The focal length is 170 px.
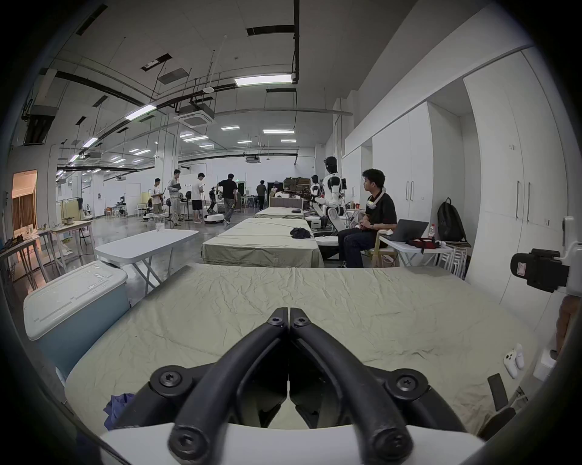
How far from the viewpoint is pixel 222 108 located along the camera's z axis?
559.1cm

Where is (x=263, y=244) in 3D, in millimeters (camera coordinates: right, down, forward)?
(-261, 103, 1632)

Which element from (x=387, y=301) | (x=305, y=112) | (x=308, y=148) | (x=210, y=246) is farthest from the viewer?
(x=308, y=148)

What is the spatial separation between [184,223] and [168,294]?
565.0 cm

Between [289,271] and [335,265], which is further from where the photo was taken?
[335,265]

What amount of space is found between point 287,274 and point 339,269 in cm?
34.8

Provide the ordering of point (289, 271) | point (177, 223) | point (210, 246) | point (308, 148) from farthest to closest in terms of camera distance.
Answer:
point (308, 148) → point (177, 223) → point (210, 246) → point (289, 271)

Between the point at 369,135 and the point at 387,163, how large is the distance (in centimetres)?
113.6

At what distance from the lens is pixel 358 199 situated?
13.243ft

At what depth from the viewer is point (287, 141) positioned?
7035 millimetres

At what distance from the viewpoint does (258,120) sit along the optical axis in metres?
6.383

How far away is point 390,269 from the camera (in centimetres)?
107.9

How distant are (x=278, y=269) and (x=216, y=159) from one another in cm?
737.7

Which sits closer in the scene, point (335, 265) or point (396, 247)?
point (396, 247)

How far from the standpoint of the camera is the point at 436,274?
3.115 ft

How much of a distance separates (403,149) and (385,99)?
1309 mm

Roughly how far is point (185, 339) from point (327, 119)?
822.4 centimetres

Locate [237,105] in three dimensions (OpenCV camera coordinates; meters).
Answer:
(-2.229, -5.304, 5.616)

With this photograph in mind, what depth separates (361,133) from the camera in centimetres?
366.2

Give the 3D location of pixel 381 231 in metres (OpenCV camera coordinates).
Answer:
(0.825, -0.018, 1.447)

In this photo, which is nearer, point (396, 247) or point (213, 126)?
point (396, 247)

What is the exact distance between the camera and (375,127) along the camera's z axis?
283.0 centimetres

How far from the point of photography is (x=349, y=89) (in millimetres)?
4766
